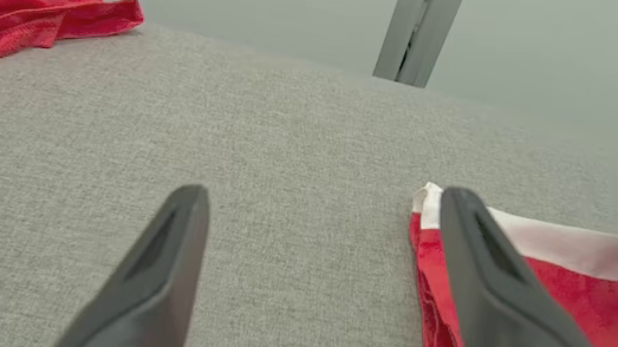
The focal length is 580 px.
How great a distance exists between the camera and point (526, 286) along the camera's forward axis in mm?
83

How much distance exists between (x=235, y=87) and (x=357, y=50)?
0.407 metres

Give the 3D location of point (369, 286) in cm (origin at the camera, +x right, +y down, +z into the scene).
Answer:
(2.6, 4.9, 25.2)

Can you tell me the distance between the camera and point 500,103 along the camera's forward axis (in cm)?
79.2

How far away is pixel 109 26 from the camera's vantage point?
1.293 ft

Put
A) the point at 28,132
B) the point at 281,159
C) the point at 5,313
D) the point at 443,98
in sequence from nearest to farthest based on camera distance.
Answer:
1. the point at 5,313
2. the point at 28,132
3. the point at 281,159
4. the point at 443,98

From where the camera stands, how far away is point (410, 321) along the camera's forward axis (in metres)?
0.241

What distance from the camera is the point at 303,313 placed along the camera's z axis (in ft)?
0.761

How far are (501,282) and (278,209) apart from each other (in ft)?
0.653

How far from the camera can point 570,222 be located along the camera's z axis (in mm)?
331

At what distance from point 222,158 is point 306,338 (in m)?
0.114

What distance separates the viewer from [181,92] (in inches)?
13.64

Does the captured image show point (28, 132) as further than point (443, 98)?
No

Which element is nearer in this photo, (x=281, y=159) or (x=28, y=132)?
(x=28, y=132)

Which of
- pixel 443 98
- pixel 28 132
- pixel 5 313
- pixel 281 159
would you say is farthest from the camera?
pixel 443 98

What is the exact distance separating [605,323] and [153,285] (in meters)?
0.224

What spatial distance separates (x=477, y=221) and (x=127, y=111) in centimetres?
25.6

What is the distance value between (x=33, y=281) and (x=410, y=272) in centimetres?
15.7

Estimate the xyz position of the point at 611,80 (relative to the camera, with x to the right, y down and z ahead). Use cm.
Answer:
(40.6, -12.4, 77.3)

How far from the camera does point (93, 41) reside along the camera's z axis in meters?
0.376

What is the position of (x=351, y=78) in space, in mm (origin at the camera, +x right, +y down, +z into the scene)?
(33, -73, 443)

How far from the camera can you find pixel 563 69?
76.4 centimetres
